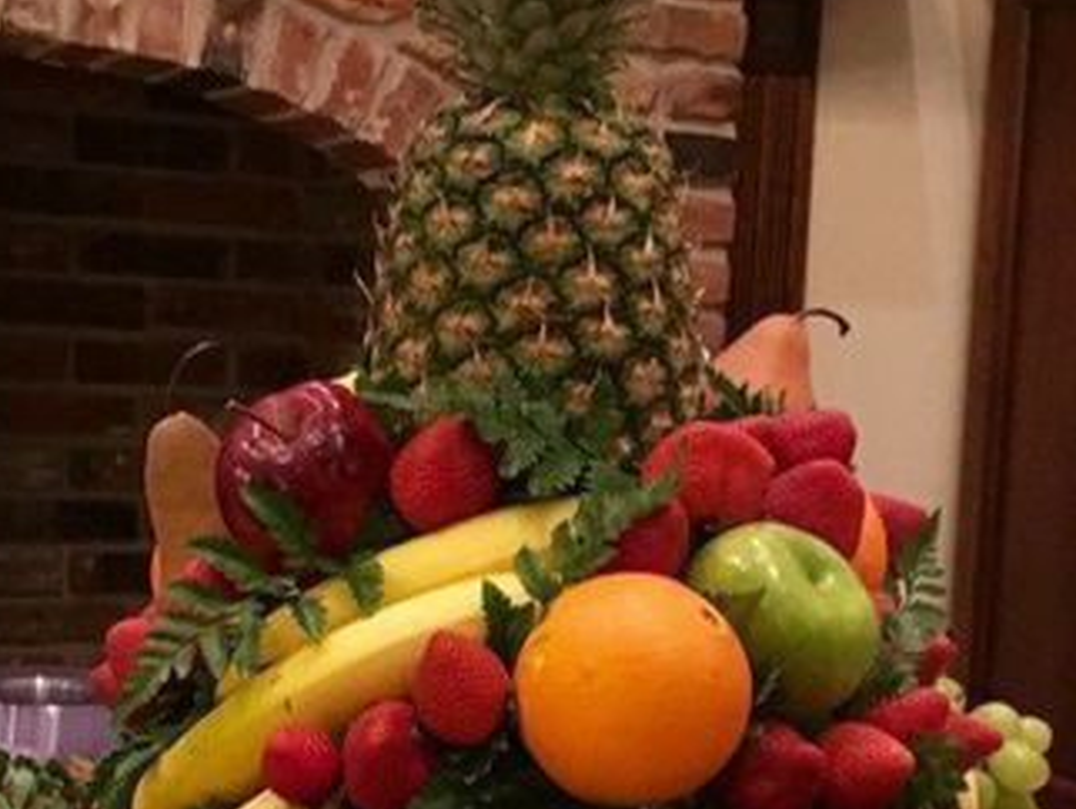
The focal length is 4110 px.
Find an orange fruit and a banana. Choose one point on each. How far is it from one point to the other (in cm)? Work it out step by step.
Orange fruit: at (633, 690), depth ≈ 135.5 cm
Banana: at (305, 700), depth ≈ 141.9 cm
Offset across the image ≈ 11.3 cm
Depth offset = 141.9 - 135.5 = 6.4 cm
Distance = √(offset across the image² + depth offset²) = √(11.3² + 6.4²) = 13.0 cm
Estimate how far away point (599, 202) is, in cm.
146.2
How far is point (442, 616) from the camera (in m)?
1.416
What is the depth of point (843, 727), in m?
1.437
